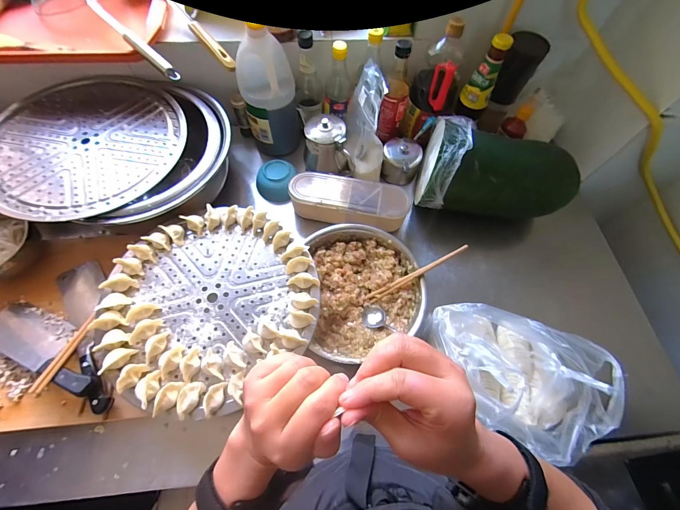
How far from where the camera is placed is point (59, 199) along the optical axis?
1.836 feet

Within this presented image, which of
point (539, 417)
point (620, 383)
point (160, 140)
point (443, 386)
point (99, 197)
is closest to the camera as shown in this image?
point (443, 386)

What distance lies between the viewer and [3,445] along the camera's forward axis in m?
0.512

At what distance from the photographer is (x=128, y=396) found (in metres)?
0.457

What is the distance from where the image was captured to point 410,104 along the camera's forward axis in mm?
749

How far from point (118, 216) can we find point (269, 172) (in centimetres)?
31.4

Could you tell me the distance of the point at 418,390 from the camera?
0.188 metres

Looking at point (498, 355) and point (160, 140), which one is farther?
point (160, 140)

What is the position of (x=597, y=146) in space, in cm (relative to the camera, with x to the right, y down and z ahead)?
(63.5, -26.8, 75.2)

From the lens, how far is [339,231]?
0.624m

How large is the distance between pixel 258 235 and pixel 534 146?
596 millimetres

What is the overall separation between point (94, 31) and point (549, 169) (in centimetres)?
103.1

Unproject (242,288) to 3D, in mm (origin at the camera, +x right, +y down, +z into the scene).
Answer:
(-175, 60, 546)

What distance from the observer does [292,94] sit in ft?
2.291

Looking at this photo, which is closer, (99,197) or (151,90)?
(99,197)

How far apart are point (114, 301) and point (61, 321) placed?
162 mm

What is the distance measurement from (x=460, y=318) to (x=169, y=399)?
489 millimetres

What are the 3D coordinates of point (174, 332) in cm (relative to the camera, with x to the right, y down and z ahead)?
(-27.4, 12.8, 50.6)

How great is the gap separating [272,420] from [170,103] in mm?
731

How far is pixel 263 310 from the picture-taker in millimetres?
528

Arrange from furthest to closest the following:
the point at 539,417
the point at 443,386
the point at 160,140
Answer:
the point at 160,140 → the point at 539,417 → the point at 443,386

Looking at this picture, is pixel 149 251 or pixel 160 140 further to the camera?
pixel 160 140

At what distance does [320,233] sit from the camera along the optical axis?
1.994 feet
